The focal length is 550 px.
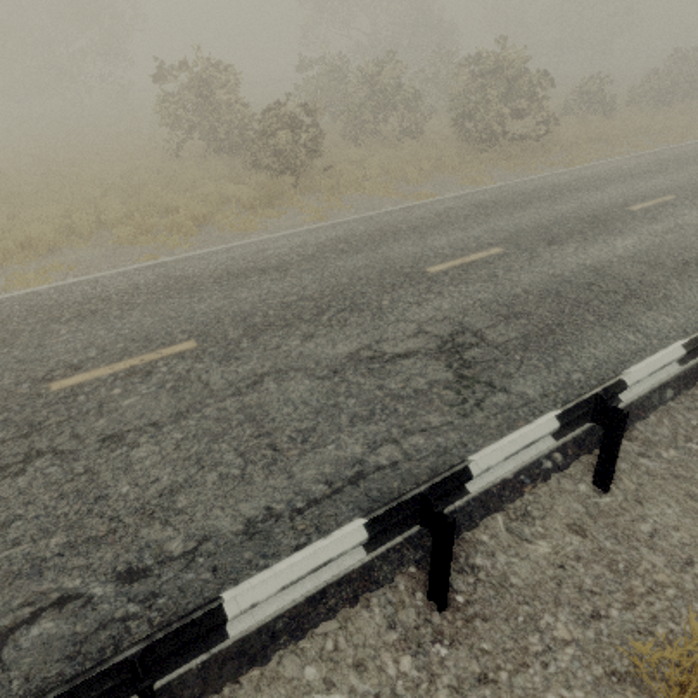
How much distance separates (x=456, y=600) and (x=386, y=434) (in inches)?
66.0

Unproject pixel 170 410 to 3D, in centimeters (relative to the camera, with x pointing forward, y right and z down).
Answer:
(574, -190, 63)

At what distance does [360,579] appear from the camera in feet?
14.1

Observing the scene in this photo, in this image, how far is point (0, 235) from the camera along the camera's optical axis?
36.9 ft

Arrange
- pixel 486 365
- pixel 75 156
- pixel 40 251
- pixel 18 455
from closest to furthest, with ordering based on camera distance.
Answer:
pixel 18 455 → pixel 486 365 → pixel 40 251 → pixel 75 156

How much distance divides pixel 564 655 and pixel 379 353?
11.8 ft

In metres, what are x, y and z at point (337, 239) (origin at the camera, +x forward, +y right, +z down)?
(10.75, -0.26, -2.19)

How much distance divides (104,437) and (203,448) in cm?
101

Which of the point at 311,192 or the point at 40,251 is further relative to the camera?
the point at 311,192

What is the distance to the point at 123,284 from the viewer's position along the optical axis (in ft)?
28.9

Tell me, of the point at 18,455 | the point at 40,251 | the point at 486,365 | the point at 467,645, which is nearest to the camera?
the point at 467,645

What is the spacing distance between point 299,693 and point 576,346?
16.9 feet

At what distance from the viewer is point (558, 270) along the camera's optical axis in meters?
9.19

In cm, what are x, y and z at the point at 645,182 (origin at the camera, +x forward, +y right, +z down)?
(1439, 738, -427)

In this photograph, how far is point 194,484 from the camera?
16.0ft

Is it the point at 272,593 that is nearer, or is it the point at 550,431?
the point at 272,593

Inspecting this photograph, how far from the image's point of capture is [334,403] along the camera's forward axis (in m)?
5.96

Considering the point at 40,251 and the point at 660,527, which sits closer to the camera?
the point at 660,527

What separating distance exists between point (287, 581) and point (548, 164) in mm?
17315

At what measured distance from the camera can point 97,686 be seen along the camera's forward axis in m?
2.82

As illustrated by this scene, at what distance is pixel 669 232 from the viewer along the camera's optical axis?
10.9 m

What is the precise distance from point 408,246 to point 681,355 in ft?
17.4

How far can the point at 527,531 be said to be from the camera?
486cm
